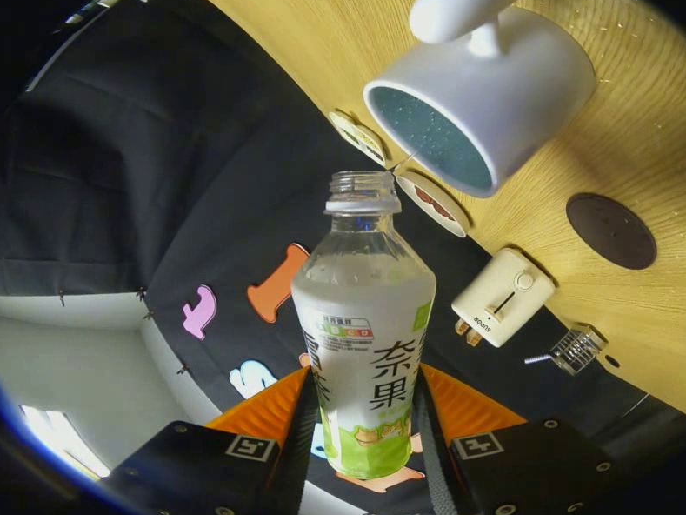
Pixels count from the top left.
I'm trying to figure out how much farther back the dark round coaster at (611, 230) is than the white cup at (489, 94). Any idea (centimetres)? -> approx. 9.4 cm
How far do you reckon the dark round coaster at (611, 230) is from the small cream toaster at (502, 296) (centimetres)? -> approx. 27.4 cm
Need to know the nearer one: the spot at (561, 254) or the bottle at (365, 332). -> the bottle at (365, 332)
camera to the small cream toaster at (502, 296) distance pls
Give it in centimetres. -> approx. 43.0 cm
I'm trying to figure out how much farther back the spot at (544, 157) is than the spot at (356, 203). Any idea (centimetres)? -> approx. 9.2 cm
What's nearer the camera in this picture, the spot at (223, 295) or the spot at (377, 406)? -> the spot at (377, 406)
